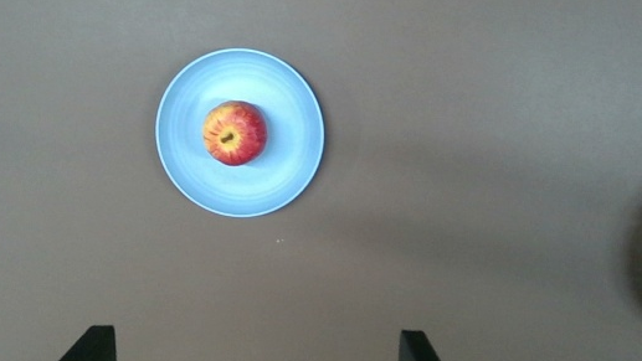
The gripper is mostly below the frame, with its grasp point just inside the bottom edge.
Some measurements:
the blue plate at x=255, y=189 lateral displacement from the fingertips: 1.2 inches to the left
the apple z distance from camera: 21.0 inches
gripper advance needed to reach the blue plate: 17.1 inches
finger alignment to the apple: 2.0 inches to the left, 3.1 inches up
